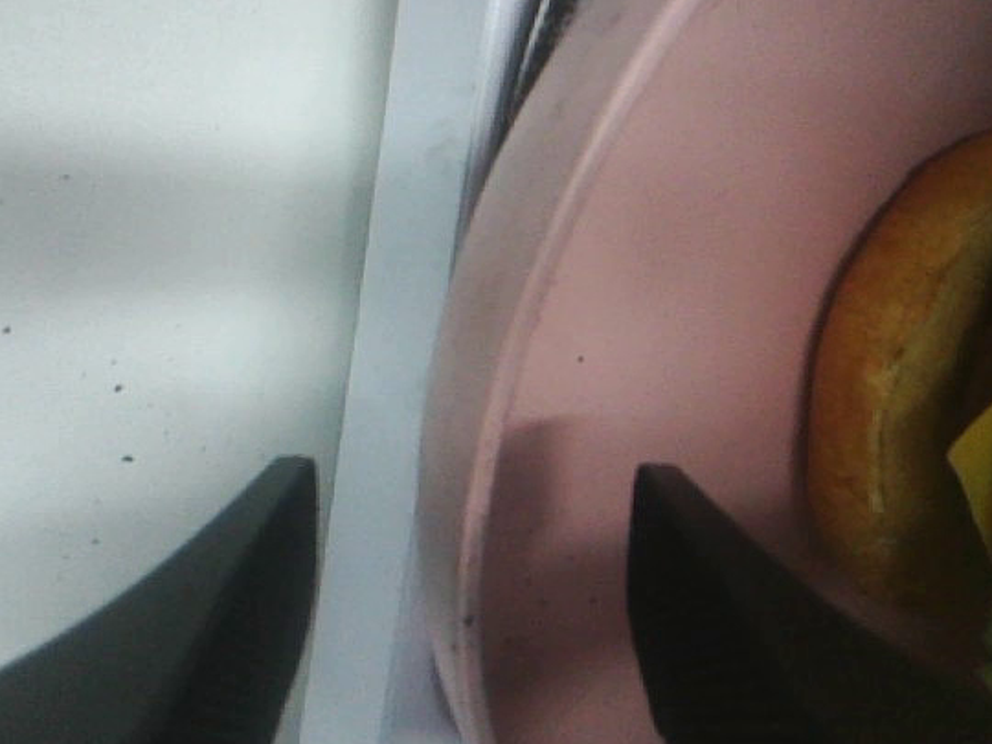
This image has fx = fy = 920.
### Along the gripper's pointing direction, how far is the fingertip plane from the burger seen at (910,375)? (in m)
roughly 0.040 m

### What move in the plane perpendicular to the gripper's axis makes the tool tip face the pink plate seen at (671,247) head-on? (in m)
right: 0.031 m and up: 0.025 m

### Can you tell how far the pink plate seen at (671,247) is from the camera? (in m)
roughly 0.150 m

### Is the burger seen at (910,375) leftward or rightward of the gripper?
right

